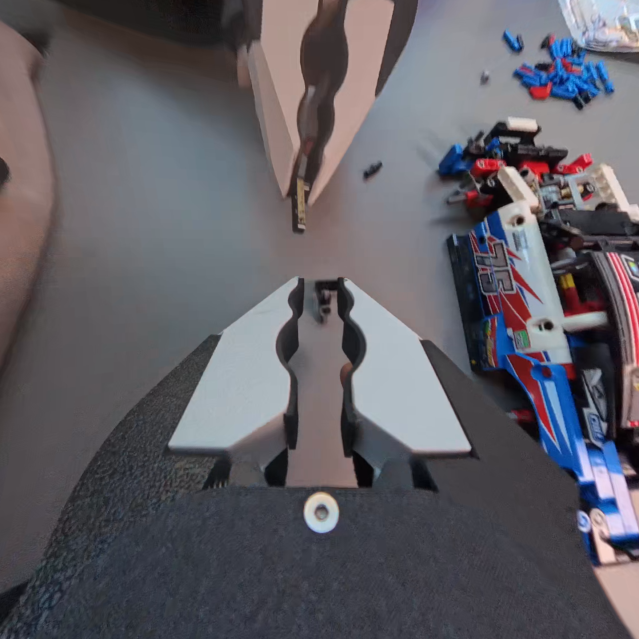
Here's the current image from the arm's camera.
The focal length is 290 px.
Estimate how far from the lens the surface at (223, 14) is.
23 centimeters

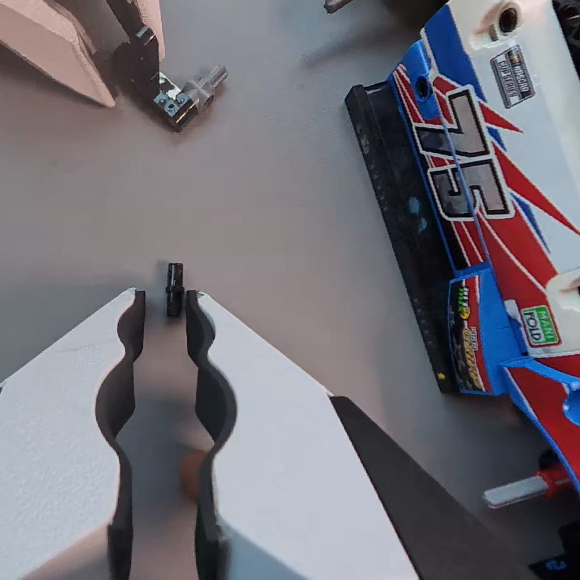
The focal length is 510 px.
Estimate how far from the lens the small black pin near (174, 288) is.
15 centimeters

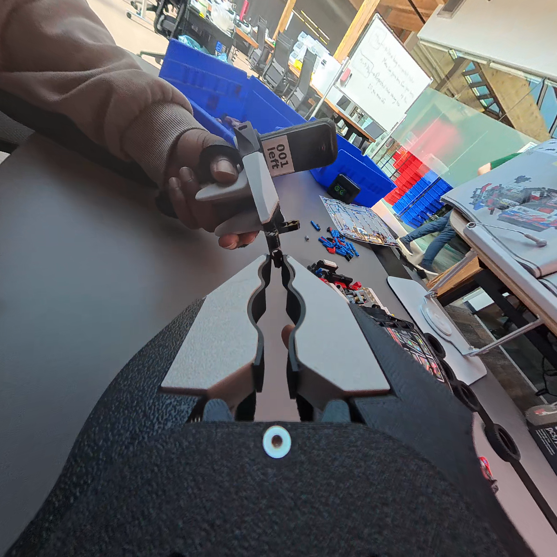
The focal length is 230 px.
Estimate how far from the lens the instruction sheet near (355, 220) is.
58 centimeters

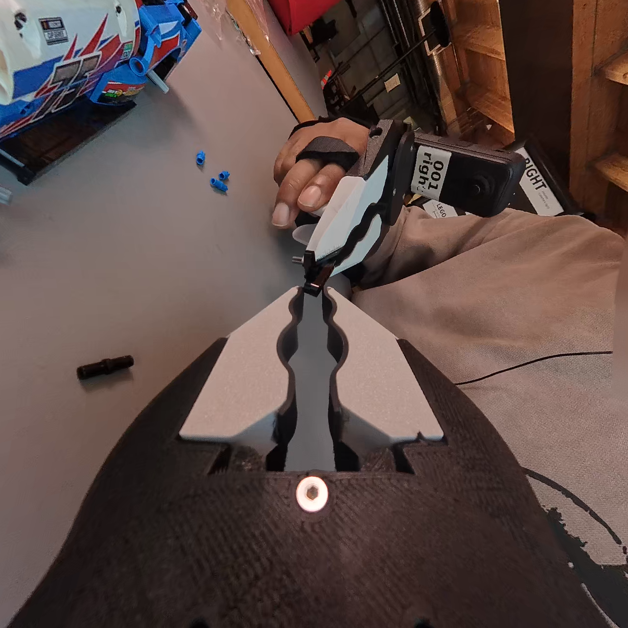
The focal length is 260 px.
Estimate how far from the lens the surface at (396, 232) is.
39 centimeters

